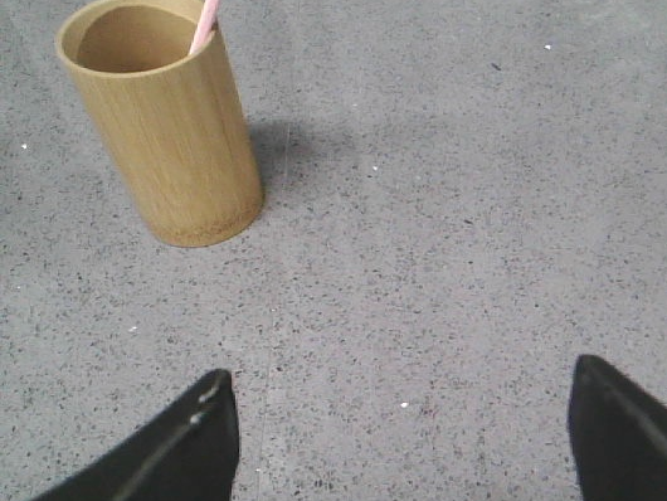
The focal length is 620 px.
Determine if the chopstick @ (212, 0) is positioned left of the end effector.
Yes.
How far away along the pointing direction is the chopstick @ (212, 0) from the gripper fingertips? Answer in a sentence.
To be level with the chopstick @ (212, 0), the gripper must still advance 22.5 centimeters.
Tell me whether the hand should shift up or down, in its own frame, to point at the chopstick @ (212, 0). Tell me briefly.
You'd move up.
